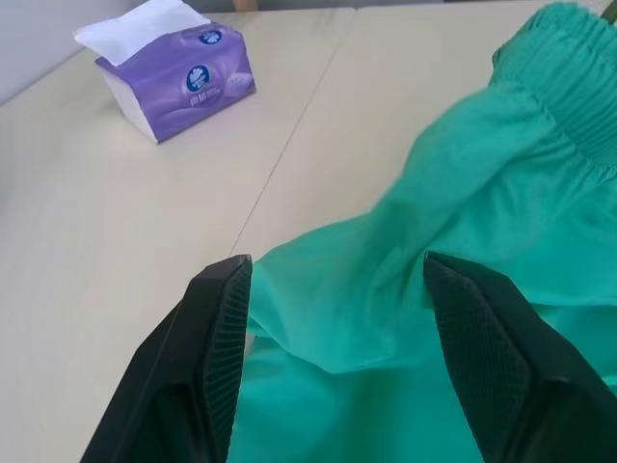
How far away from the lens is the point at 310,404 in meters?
0.140

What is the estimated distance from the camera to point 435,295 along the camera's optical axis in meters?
0.095

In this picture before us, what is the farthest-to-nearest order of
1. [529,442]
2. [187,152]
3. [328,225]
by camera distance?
[187,152], [328,225], [529,442]

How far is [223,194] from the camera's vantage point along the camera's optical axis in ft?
0.942

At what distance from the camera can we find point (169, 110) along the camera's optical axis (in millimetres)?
336

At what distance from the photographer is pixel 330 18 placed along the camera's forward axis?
1.684 feet

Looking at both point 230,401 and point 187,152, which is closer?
point 230,401

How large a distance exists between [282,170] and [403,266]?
205 mm

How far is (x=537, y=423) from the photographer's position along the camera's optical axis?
0.200ft

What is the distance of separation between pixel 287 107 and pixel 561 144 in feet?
0.948

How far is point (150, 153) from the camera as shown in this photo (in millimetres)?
336

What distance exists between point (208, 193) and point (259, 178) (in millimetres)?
40

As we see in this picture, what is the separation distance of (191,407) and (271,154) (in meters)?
0.269

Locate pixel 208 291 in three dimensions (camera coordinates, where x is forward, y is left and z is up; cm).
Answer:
(7.8, 2.1, -1.2)

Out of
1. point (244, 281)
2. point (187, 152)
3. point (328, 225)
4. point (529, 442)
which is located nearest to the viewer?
point (529, 442)

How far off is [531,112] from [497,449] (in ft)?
0.278

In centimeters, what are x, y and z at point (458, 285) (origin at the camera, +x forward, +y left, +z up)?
(8.2, -3.2, -1.2)

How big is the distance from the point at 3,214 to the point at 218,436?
333 millimetres

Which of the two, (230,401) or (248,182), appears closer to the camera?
(230,401)

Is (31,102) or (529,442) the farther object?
(31,102)

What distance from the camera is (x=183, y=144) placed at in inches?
13.39

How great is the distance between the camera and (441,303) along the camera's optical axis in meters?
0.092

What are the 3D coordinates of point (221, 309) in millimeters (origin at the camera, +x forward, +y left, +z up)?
(74, 17, -15)
